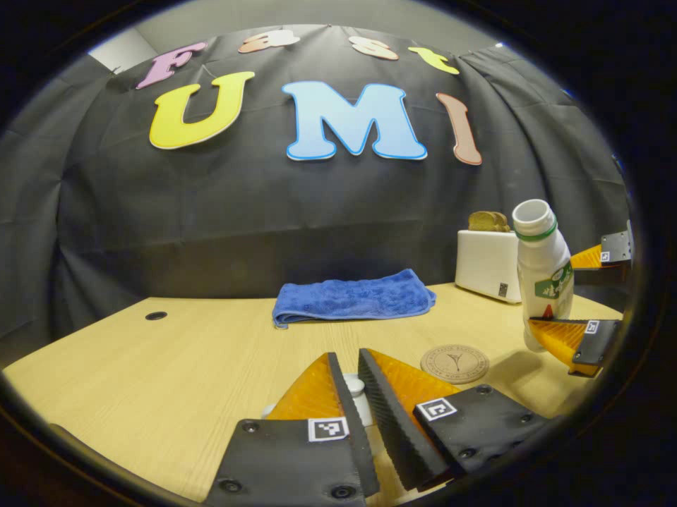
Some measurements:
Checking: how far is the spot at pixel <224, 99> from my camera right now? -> 18.3 inches
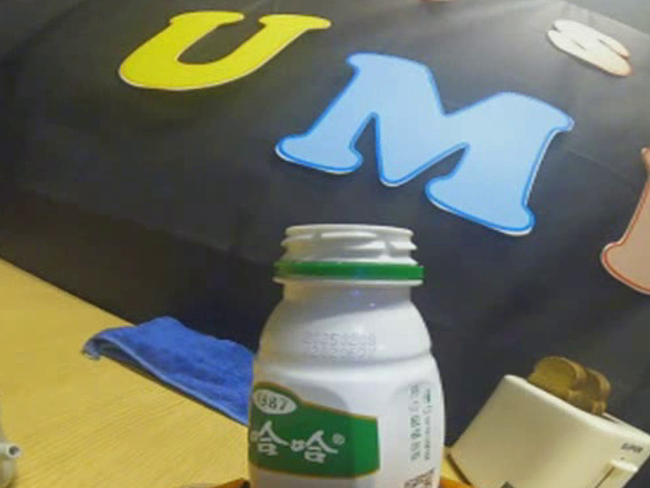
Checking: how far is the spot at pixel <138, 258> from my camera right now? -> 23.4 inches
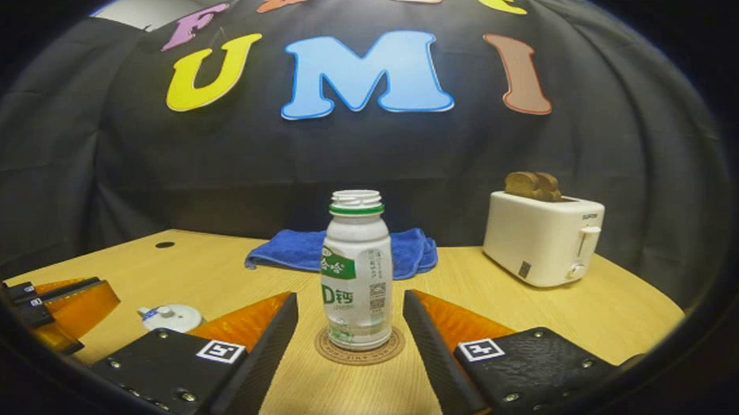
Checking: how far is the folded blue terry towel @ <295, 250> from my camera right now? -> 16.2 inches
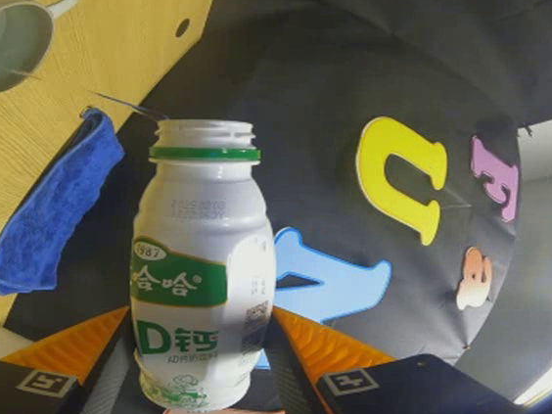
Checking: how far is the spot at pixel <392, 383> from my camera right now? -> 3.0 inches
